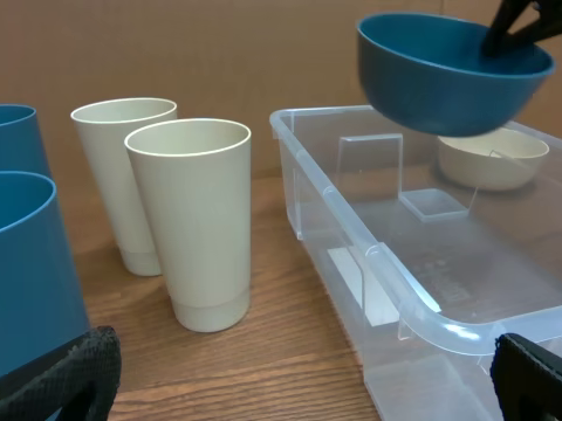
(1) Tell me which way, left or right, the TCP should go for the blue bowl @ x=452, y=92.
(A) left
(B) right
Solution: (B)
(2) What's the remaining forward stroke to the blue bowl @ x=452, y=92?
(A) 0.886 meters
(B) 0.227 meters
(C) 0.115 meters
(D) 0.449 meters
Solution: (B)
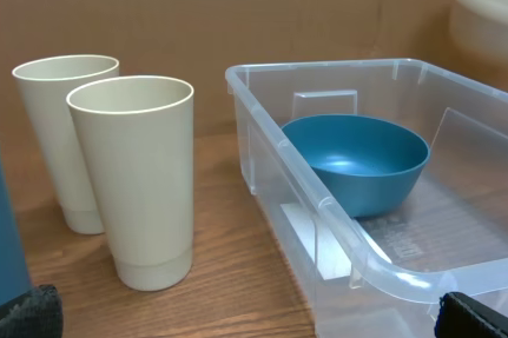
(3) Tell me which way, left or right, the TCP should go for the blue bowl @ x=364, y=154.
(A) right
(B) left
Solution: (A)
(4) What's the remaining forward stroke to the blue bowl @ x=364, y=154?
(A) 0.212 meters
(B) 0.687 meters
(C) 0.382 meters
Solution: (C)
